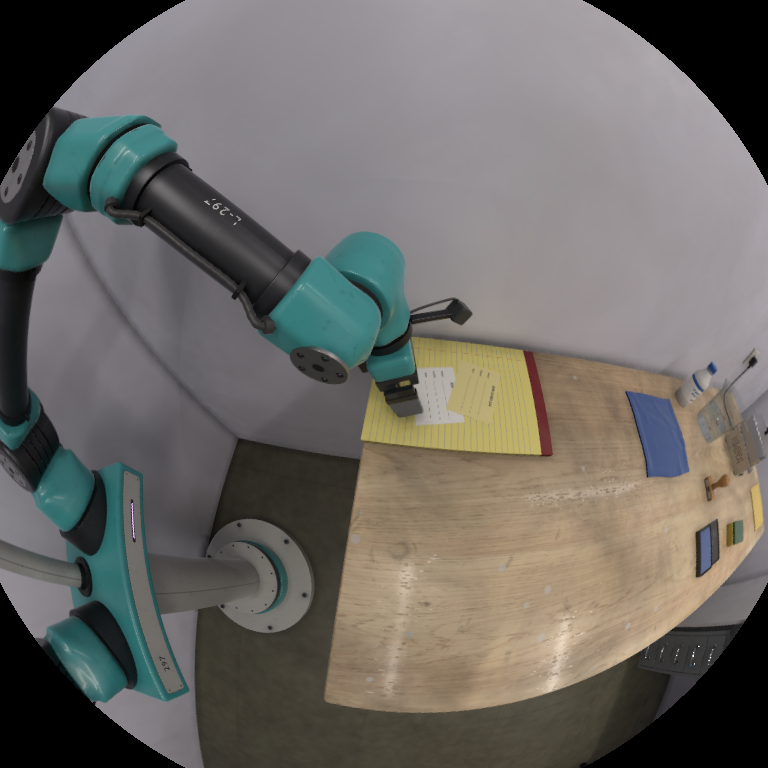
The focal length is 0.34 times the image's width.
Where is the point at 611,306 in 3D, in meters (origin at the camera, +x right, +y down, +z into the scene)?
(0.414, -0.141, 0.331)

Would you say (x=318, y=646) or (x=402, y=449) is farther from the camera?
(x=318, y=646)

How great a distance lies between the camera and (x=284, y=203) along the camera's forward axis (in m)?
0.287

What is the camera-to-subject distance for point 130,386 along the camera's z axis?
1.817 feet

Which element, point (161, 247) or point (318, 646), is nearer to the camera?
point (161, 247)

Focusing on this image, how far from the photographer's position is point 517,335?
44.0 cm

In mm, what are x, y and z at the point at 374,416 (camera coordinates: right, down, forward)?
(-14, 48, 384)

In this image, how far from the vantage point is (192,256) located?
12.4 centimetres

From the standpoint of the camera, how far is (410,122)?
0.188 metres

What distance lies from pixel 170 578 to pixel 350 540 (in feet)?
1.730

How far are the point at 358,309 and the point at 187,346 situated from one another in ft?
2.244

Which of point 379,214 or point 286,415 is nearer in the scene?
point 379,214

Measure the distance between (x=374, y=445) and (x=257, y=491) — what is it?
100.6 cm

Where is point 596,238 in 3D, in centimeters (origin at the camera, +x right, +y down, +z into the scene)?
(31.1, -21.3, 24.8)

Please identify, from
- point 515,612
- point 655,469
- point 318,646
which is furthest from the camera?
point 318,646

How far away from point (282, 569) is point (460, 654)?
2.931 ft

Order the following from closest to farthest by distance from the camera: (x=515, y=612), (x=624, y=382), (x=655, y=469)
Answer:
1. (x=515, y=612)
2. (x=655, y=469)
3. (x=624, y=382)

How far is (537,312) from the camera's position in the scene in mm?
388

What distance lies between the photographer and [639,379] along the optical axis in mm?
414

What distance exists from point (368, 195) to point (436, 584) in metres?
0.501

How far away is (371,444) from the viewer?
1.205 ft

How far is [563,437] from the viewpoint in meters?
0.356

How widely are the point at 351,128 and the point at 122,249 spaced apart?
563 mm
